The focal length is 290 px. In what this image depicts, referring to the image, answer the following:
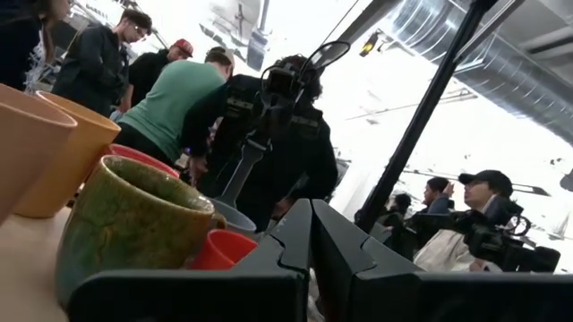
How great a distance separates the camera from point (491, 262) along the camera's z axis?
2.286 feet

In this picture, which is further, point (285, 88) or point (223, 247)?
point (285, 88)

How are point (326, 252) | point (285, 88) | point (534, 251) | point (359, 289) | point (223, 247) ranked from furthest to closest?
point (534, 251) → point (285, 88) → point (223, 247) → point (326, 252) → point (359, 289)

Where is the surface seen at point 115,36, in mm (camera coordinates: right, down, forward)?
(-1385, -1018, 2298)

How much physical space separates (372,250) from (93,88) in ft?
8.633

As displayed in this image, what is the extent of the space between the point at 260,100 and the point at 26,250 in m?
0.377

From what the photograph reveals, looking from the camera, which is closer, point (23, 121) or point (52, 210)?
point (23, 121)

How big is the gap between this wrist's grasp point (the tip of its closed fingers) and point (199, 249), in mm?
171

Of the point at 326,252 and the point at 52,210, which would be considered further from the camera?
the point at 52,210

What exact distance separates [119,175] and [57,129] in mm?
63

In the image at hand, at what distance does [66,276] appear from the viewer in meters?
0.211

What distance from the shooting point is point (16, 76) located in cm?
118.8

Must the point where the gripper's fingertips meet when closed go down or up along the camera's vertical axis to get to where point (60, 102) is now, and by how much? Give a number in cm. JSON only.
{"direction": "up", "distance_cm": 8.9}

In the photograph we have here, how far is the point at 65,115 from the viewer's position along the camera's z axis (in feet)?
0.866

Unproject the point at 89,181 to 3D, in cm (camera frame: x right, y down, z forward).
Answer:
(-14.6, 1.3, 21.1)

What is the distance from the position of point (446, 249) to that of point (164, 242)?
1.733 m

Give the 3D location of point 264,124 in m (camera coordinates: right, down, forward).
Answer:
(-0.045, -0.072, 0.542)

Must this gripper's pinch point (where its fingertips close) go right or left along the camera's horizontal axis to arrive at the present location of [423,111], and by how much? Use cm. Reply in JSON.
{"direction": "right", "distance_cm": 35.7}

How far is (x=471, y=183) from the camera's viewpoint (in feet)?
5.595

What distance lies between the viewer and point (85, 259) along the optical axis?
8.04 inches

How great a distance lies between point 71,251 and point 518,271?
0.844m

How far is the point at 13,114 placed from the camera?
19.6 cm

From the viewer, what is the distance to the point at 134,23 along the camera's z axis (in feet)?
7.586

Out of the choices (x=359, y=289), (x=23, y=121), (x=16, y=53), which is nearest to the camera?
(x=359, y=289)

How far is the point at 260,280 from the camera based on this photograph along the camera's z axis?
0.113 ft

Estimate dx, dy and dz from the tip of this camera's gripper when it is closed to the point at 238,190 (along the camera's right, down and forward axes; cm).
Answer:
(-14.0, 5.3, 64.5)

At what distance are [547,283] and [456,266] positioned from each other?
175.8 centimetres
